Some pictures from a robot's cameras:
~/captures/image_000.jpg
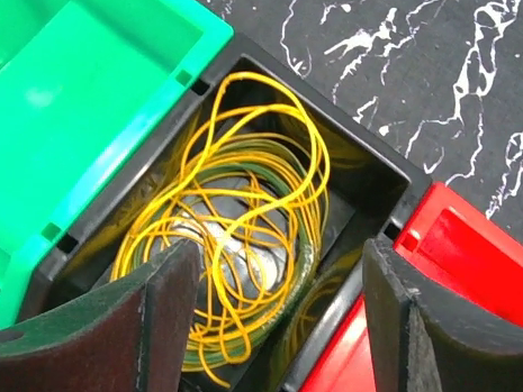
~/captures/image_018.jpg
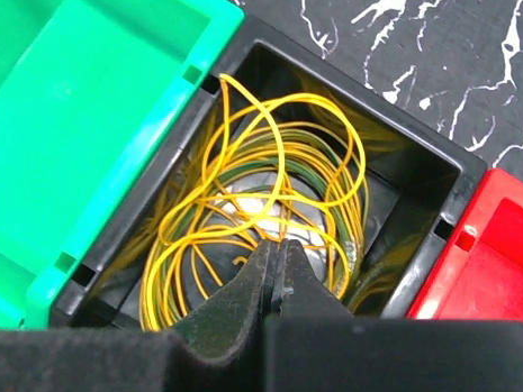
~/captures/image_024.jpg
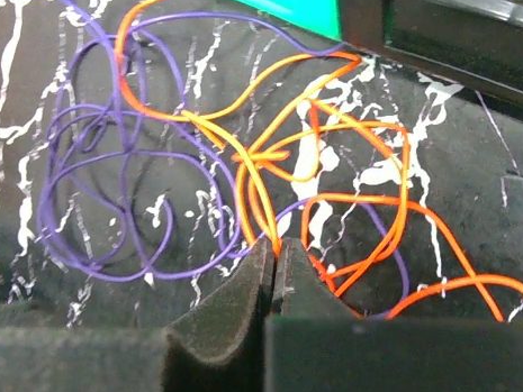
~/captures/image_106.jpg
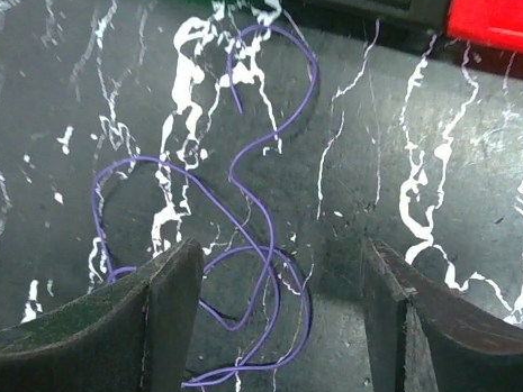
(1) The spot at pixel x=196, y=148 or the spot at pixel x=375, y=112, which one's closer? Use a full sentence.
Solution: In the comparison between the spot at pixel x=375, y=112 and the spot at pixel x=196, y=148, the closer to the camera is the spot at pixel x=375, y=112.
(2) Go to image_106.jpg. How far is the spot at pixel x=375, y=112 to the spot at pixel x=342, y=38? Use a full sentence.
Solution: Measured in 3D, the distance from the spot at pixel x=375, y=112 to the spot at pixel x=342, y=38 is 1.6 inches.
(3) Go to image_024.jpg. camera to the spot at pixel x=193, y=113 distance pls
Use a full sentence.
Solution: The camera depth at the spot at pixel x=193, y=113 is 8.5 inches.
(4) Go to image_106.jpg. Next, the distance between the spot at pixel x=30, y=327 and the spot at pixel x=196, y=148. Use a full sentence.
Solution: Taking depth into account, the spot at pixel x=30, y=327 and the spot at pixel x=196, y=148 are 7.4 inches apart.
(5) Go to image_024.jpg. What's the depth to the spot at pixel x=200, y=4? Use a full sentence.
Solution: The camera sees the spot at pixel x=200, y=4 at a depth of 8.2 inches.
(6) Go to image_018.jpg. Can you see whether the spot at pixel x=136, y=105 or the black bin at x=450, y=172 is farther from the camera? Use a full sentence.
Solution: Depth comparison of the spot at pixel x=136, y=105 and the black bin at x=450, y=172: the farther is the spot at pixel x=136, y=105.
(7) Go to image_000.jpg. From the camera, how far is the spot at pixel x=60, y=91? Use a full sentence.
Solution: The z-distance from the camera to the spot at pixel x=60, y=91 is 11.7 inches.
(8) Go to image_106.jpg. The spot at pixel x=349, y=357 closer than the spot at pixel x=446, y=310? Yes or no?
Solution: no
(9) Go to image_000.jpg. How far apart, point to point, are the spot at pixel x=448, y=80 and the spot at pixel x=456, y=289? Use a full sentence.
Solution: The actual distance between the spot at pixel x=448, y=80 and the spot at pixel x=456, y=289 is close to 5.7 inches.
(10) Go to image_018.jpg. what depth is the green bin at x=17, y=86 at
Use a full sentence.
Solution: The green bin at x=17, y=86 lies at roughly 10.8 inches from the camera.
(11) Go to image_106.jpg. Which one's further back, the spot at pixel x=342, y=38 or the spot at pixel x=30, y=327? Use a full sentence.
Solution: Of the pair the spot at pixel x=342, y=38 and the spot at pixel x=30, y=327, the one farther out is the spot at pixel x=342, y=38.
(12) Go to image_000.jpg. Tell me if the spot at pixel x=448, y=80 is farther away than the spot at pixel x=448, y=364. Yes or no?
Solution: yes
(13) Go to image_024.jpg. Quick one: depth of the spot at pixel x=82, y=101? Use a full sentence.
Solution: The distance from the camera to the spot at pixel x=82, y=101 is 10.0 inches.
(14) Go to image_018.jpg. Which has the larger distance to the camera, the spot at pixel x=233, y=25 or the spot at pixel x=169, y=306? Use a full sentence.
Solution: Of the pair the spot at pixel x=233, y=25 and the spot at pixel x=169, y=306, the one farther out is the spot at pixel x=169, y=306.
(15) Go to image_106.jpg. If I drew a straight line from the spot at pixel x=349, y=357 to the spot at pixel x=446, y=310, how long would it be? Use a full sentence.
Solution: The real-world distance between the spot at pixel x=349, y=357 and the spot at pixel x=446, y=310 is approximately 6.2 inches.
